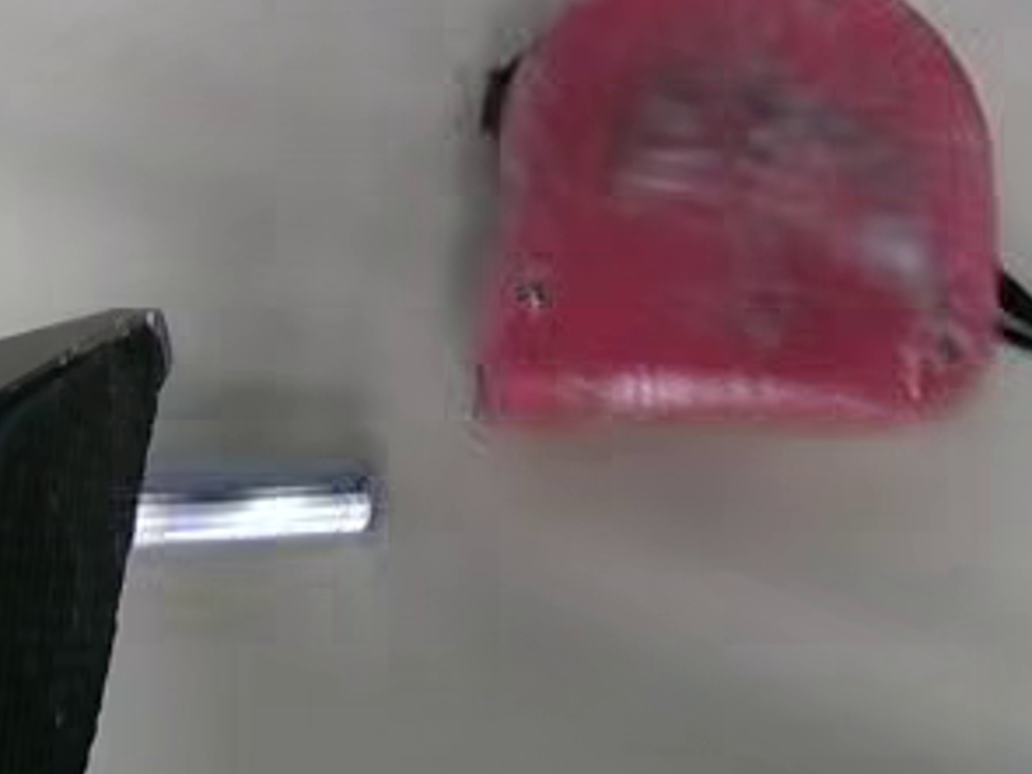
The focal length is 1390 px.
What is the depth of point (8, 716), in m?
0.07
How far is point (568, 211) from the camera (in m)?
0.14
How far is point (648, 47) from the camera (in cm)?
15.1
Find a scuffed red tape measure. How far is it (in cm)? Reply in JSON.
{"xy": [746, 145], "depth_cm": 14.7}
